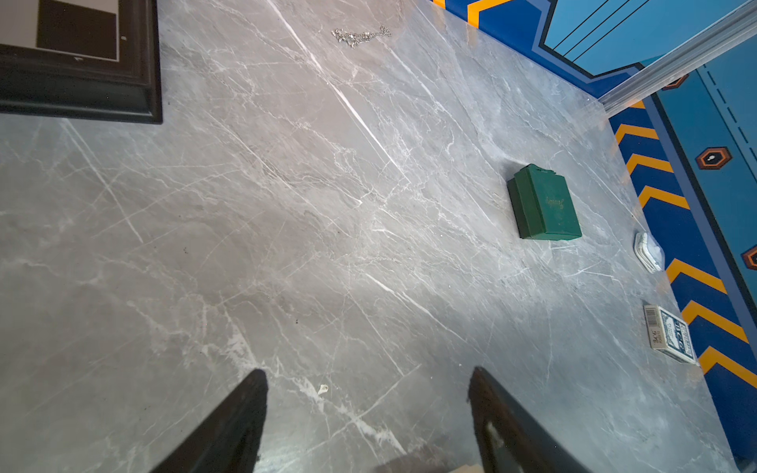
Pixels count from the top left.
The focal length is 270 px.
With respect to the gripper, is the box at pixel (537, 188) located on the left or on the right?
right
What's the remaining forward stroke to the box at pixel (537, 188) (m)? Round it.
0.27
